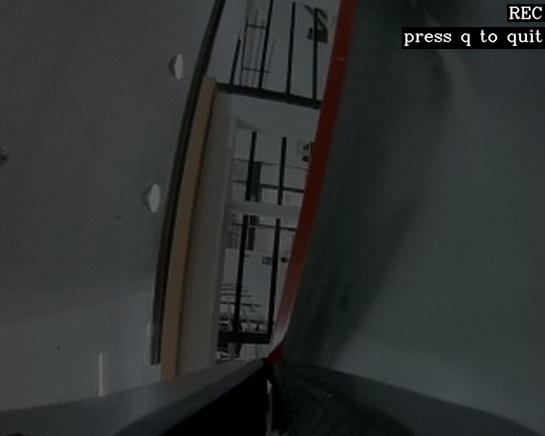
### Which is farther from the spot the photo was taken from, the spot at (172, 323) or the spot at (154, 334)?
It's the spot at (154, 334).

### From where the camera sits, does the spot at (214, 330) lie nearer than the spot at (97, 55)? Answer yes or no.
yes

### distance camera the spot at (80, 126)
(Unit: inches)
143.2 inches or so.

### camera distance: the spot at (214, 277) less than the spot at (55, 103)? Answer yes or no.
yes

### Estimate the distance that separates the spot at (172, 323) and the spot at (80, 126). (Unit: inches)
185.8 inches

